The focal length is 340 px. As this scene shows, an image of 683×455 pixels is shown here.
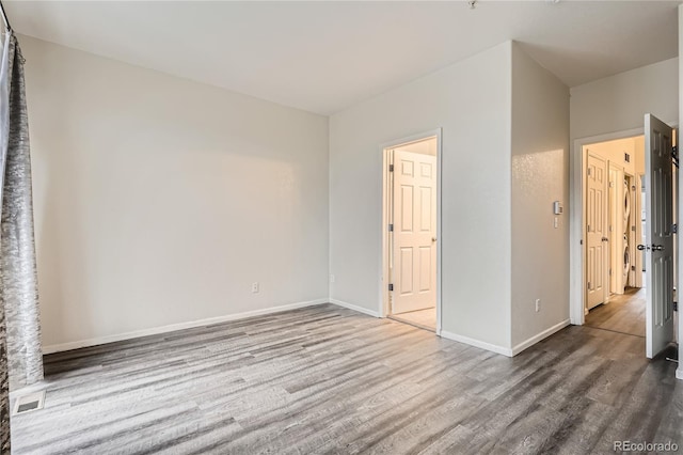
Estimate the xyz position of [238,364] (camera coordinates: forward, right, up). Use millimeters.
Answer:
(2748, -845, -1125)

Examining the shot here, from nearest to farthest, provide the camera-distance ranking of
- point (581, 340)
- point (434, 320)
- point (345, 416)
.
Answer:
point (345, 416)
point (581, 340)
point (434, 320)

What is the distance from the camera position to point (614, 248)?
5.16 meters

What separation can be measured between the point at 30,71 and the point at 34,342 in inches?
88.6

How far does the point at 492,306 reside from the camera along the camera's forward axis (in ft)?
9.99

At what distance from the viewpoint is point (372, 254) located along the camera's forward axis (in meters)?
4.25

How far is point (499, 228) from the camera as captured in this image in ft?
9.82

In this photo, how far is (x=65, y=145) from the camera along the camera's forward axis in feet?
9.89

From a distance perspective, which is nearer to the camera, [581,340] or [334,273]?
[581,340]

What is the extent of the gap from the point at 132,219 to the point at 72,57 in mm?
1543

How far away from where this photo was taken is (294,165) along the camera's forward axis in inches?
180

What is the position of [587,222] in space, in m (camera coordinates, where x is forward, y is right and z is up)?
(4.10, 3.01, 0.06)

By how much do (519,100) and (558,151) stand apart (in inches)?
40.8

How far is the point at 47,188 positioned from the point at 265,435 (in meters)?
2.83

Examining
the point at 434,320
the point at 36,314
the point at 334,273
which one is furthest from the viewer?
the point at 334,273

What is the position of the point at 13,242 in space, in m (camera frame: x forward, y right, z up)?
(2.40, -2.35, -0.11)

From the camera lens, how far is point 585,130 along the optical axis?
12.3 feet

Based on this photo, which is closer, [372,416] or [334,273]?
[372,416]

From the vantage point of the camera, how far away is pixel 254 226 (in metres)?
4.18

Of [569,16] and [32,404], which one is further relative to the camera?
[569,16]

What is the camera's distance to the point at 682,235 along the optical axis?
2396mm

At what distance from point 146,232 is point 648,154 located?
15.1 ft

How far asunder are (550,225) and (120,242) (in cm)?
434
